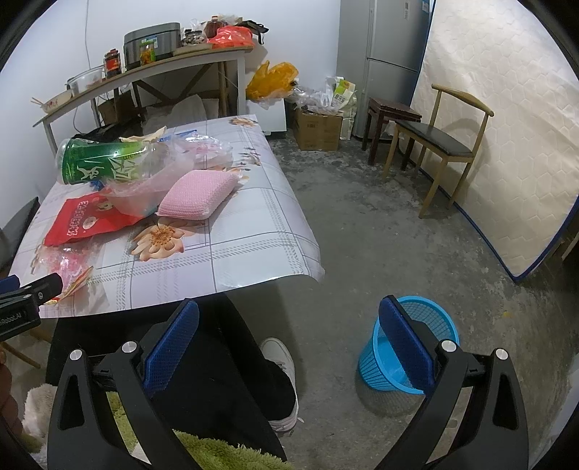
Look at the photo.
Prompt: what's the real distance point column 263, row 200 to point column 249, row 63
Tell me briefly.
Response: Straight line: 6.8 feet.

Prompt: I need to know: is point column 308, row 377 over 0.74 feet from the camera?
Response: Yes.

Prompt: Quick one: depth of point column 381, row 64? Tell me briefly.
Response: Looks like 4.0 feet.

